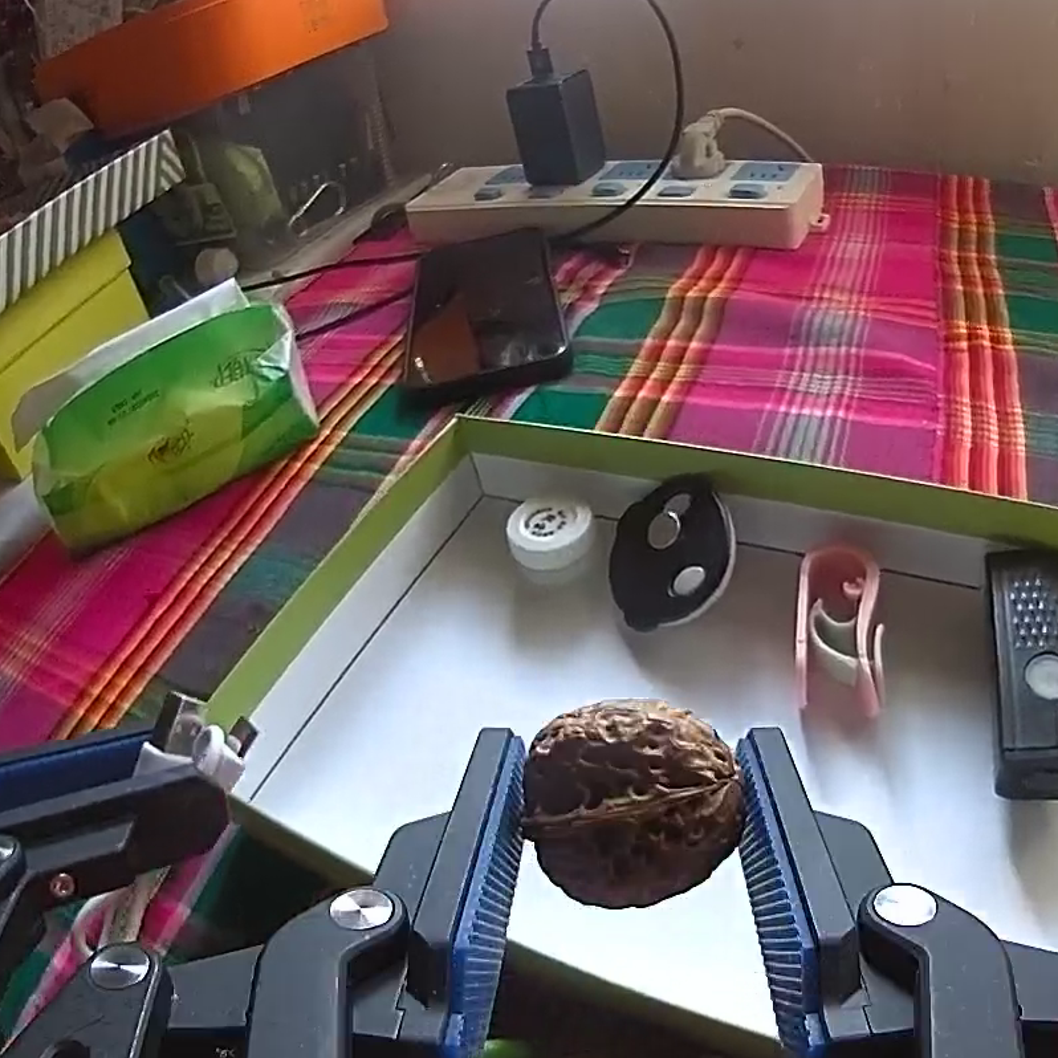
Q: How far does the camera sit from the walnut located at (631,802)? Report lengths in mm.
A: 100 millimetres
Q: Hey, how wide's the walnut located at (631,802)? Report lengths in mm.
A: 29 millimetres
